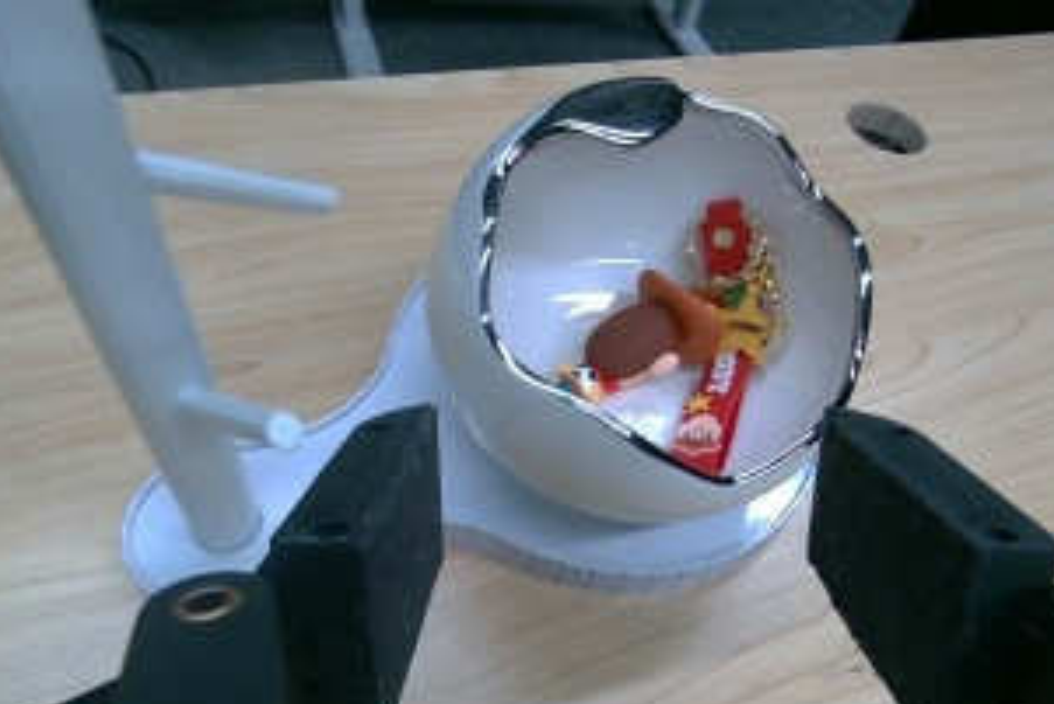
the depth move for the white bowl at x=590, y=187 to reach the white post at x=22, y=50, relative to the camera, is closer
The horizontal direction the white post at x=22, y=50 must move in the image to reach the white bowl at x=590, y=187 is right.
